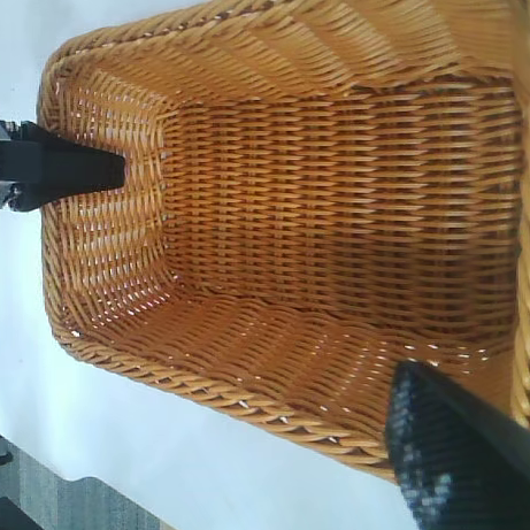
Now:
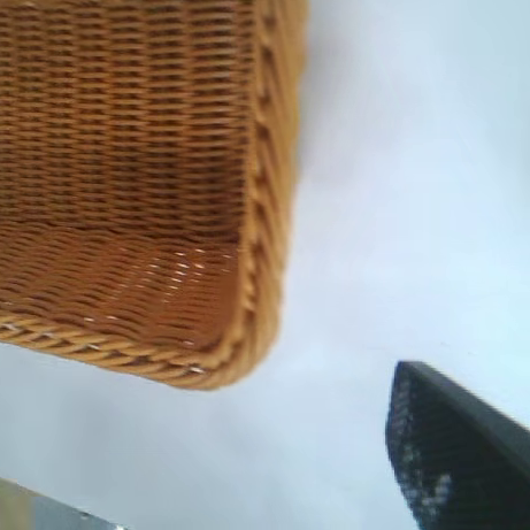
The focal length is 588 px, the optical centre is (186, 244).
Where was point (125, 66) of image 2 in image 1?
[351, 156]
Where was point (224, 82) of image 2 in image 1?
[462, 175]
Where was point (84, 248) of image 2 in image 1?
[303, 328]
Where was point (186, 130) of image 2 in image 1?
[417, 221]
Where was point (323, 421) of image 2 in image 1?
out of view
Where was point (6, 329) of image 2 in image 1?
[240, 406]
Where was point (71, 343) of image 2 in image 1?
[309, 432]
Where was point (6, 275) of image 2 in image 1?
[231, 350]
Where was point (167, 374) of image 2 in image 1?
hidden
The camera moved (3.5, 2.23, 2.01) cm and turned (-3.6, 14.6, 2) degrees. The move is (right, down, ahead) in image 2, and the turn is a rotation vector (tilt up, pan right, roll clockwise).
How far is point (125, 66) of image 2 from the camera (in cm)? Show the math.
Same point in image 1: (351, 156)
Lens distortion: small
Corrected for the turn = (351, 156) rotated by (3.6, -14.6, -2) degrees = (194, 119)
Disparity in x = 194 - 125 = 69 px
Pixels from centre = 194 - 186 = 8 px
Depth = (focal length * move right - pixels from centre * move ahead) / disparity = (588 * 3.5 - 8 * 2.01) / 69 = (2058 - 16.08) / 69 = 2041.92 / 69 = 29.6 cm
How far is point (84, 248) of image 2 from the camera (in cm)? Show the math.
Same point in image 1: (303, 328)
Lens distortion: small
Corrected for the turn = (303, 328) rotated by (3.6, -14.6, -2) degrees = (153, 288)
Disparity in x = 153 - 84 = 69 px
Pixels from centre = 153 - 186 = -33 px
Depth = (focal length * move right - pixels from centre * move ahead) / disparity = (588 * 3.5 - (-33) * 2.01) / 69 = (2058 - (-66.33)) / 69 = 2124.33 / 69 = 30.8 cm
